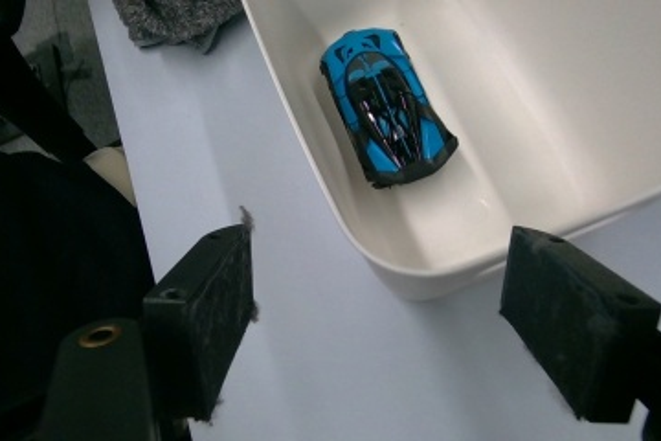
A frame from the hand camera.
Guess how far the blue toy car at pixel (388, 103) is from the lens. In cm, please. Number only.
29.0
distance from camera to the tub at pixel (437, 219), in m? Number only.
0.299
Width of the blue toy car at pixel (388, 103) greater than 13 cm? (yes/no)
no
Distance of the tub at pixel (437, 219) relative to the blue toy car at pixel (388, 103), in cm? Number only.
9.3
